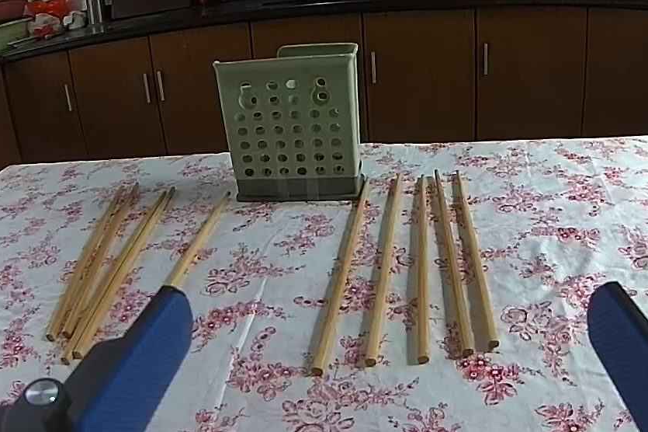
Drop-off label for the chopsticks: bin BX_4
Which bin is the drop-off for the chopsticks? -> Bin BX_4
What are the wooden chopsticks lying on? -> The chopsticks are lying on a cloth-covered table.
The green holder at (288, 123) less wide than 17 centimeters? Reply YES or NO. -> YES
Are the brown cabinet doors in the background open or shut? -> Shut
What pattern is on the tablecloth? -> Red flowers on white
